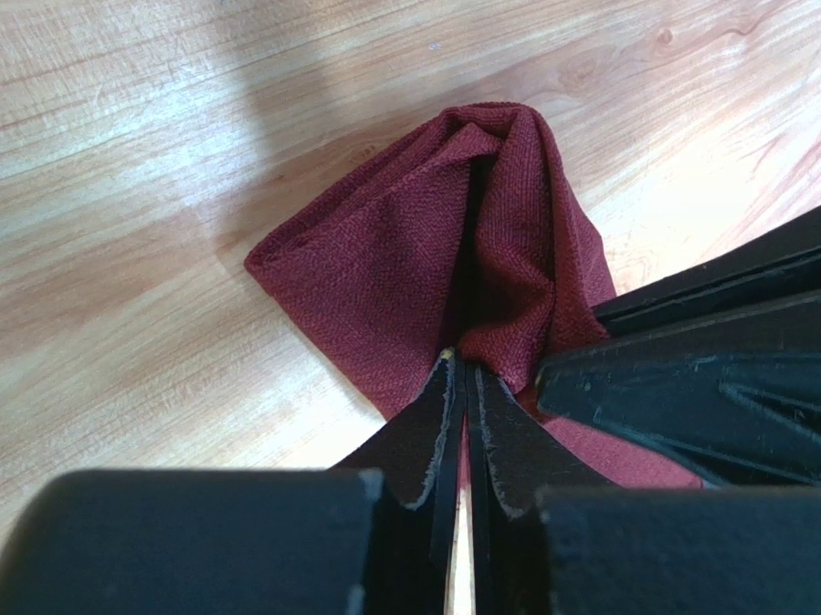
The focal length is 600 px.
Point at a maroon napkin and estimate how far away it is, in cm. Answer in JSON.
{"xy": [437, 257], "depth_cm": 15.5}
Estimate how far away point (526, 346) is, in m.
0.132
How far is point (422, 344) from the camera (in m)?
0.159
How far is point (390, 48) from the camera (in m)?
0.156
